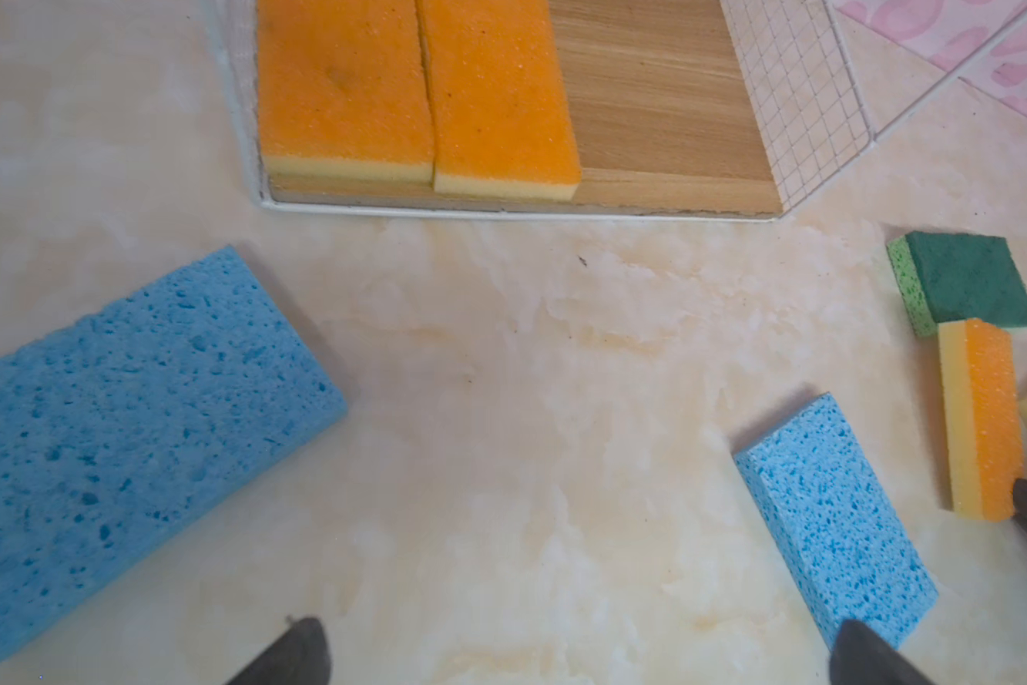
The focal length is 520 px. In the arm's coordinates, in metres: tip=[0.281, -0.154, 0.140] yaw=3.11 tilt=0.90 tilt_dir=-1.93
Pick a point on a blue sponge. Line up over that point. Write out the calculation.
Blue sponge: at (31, 477)
Going straight down, the gripper lands at: (445, 608)
Error right in the picture: about -0.134 m
Error up in the picture: about 0.040 m
Picture right, in the arm's axes = (cos(yaw), sin(yaw)) = (cos(3.11), sin(3.11)) = (-1.000, 0.032)
Picture up, in the arm's axes = (-sin(yaw), cos(yaw)) = (-0.032, -1.000)
Move = error right * picture right + error up * picture up = -0.134 * (-1.000, 0.032) + 0.040 * (-0.032, -1.000) = (0.133, -0.044) m
New position = tip + move = (0.281, -0.154) + (0.133, -0.044) = (0.414, -0.198) m
Distance to move = sqrt(0.133^2 + (-0.044)^2) = 0.140 m
Lined up before moving (within 0.02 m)? 0.140 >= 0.02, so no
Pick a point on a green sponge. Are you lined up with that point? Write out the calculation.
Green sponge: at (956, 271)
Going straight down, the gripper lands at: (445, 608)
Error right in the picture: about 0.344 m
Error up in the picture: about 0.199 m
Picture right, in the arm's axes = (cos(yaw), sin(yaw)) = (cos(3.11), sin(3.11)) = (-1.000, 0.032)
Picture up, in the arm's axes = (-sin(yaw), cos(yaw)) = (-0.032, -1.000)
Move = error right * picture right + error up * picture up = 0.344 * (-1.000, 0.032) + 0.199 * (-0.032, -1.000) = (-0.350, -0.188) m
New position = tip + move = (0.281, -0.154) + (-0.350, -0.188) = (-0.069, -0.342) m
Distance to move = sqrt((-0.350)^2 + (-0.188)^2) = 0.397 m
Lined up (within 0.02 m)? 0.397 >= 0.02, so no
